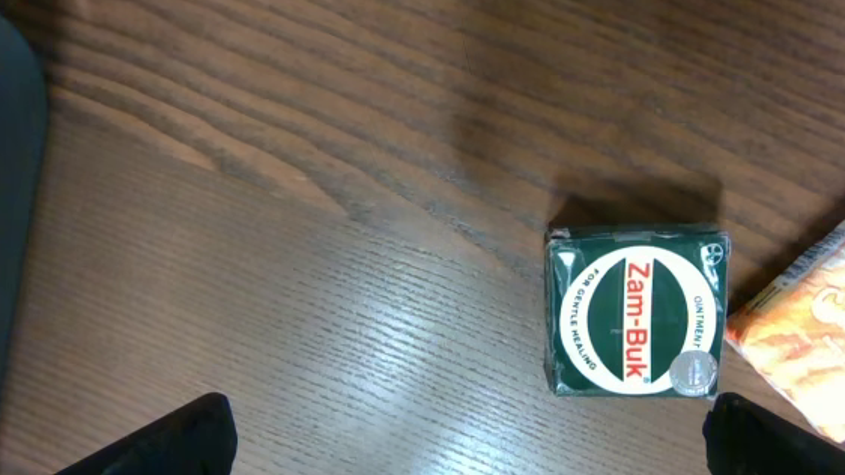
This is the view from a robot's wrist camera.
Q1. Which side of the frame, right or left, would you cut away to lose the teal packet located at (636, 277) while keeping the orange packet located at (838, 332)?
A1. Left.

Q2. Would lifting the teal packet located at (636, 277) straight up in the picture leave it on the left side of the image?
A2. No.

